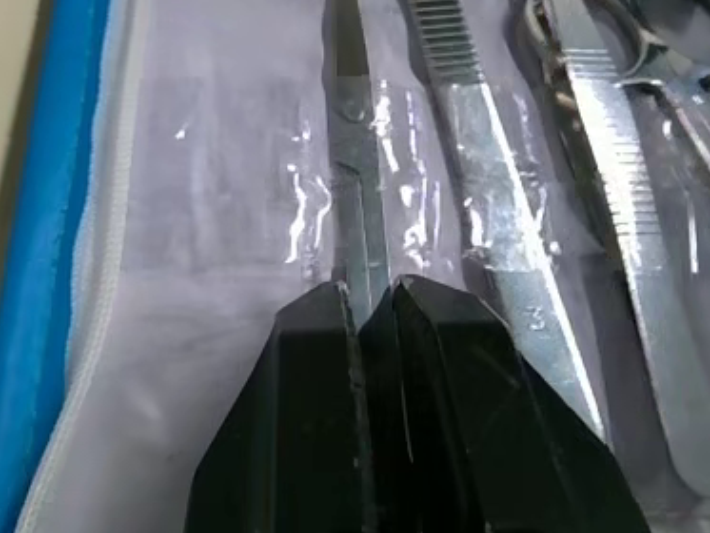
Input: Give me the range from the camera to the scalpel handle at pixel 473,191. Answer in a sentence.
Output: The depth is 12.0 cm.
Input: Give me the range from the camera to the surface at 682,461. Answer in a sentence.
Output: The depth is 10.4 cm.
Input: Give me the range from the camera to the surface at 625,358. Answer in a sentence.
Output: The depth is 11.2 cm.
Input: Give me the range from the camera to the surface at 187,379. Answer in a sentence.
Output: The depth is 9.9 cm.
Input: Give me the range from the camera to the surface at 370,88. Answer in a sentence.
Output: The depth is 12.6 cm.
